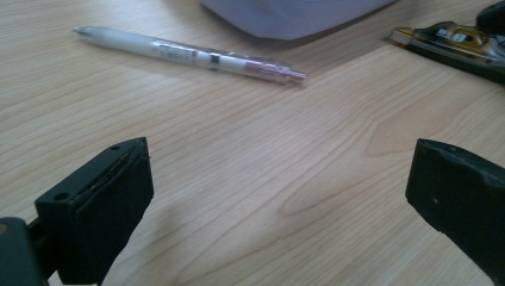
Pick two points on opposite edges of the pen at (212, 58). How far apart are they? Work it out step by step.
Real size ~ 14.5 cm
Opposite edges: (73, 31), (305, 77)
Apparent size = sqrt((305 - 73)**2 + (77 - 31)**2) = 237 px
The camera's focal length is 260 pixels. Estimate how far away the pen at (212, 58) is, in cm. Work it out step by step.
Depth = focal length * real size / apparent size = 260 * 14.5 / 237 = 15.9 cm
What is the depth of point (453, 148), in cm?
6.9
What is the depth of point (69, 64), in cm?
15.1
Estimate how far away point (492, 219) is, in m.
0.06
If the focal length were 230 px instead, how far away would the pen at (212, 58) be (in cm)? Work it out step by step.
Depth = focal length * real size / apparent size = 230 * 14.5 / 237 = 14.1 cm
